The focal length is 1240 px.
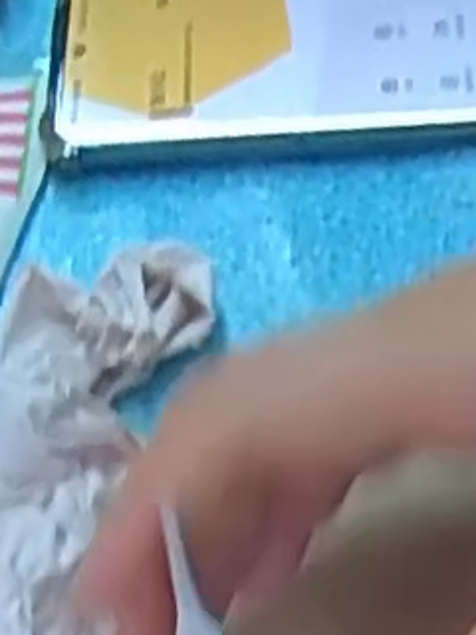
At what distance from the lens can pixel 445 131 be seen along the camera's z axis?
335mm

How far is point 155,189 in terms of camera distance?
1.122 feet

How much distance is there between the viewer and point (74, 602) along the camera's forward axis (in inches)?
9.98

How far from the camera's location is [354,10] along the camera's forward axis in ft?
1.20

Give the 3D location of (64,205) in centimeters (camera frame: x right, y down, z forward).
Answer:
(-4.8, -3.1, 34.3)

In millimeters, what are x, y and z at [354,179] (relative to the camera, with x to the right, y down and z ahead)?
(31, -37, 335)

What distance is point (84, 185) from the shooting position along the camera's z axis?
34.5 centimetres

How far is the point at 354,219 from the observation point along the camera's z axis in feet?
1.08

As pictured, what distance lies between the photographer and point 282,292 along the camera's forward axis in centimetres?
31.8

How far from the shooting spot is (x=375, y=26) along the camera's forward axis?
0.36 m

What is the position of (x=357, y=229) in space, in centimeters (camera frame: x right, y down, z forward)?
(3.2, -2.3, 32.6)

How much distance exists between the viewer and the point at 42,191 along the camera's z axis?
1.136ft
